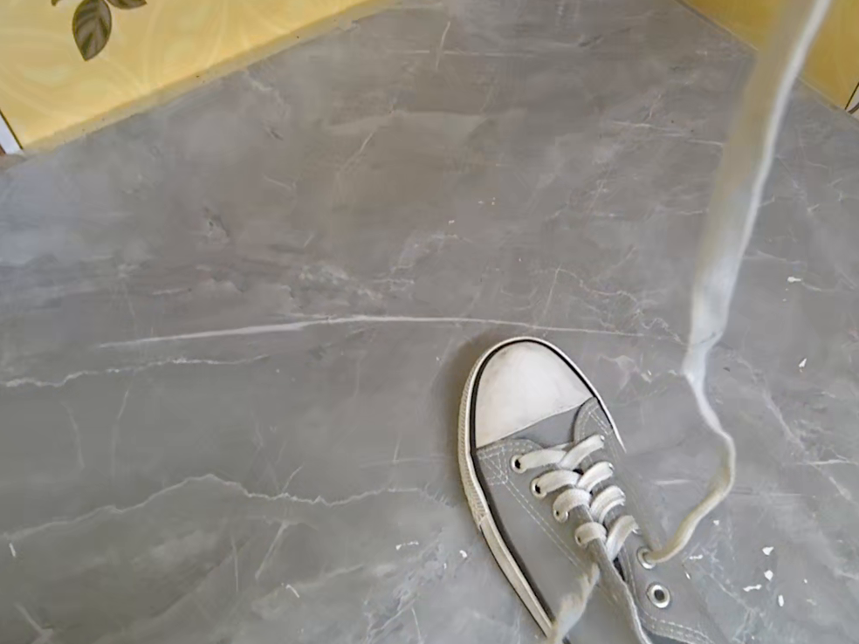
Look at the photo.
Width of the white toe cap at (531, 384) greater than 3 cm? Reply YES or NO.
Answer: YES.
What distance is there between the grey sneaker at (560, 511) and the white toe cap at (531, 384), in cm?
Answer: About 6.7 cm.
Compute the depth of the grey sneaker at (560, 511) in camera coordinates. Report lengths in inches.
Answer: About 11.5 in.
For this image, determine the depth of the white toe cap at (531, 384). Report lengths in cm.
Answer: About 32.2 cm.
